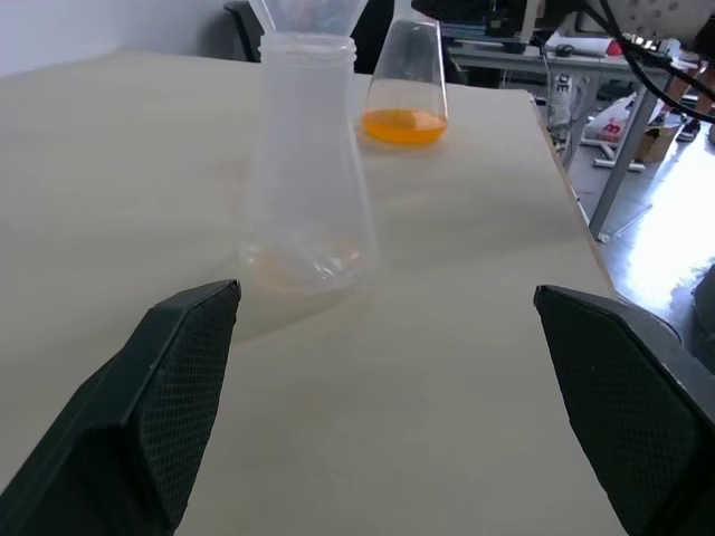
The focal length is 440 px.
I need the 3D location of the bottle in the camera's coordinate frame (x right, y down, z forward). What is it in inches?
(1.9, -6.3, 16.7)
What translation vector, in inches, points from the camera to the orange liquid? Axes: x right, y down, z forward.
(1.9, -5.5, 17.2)
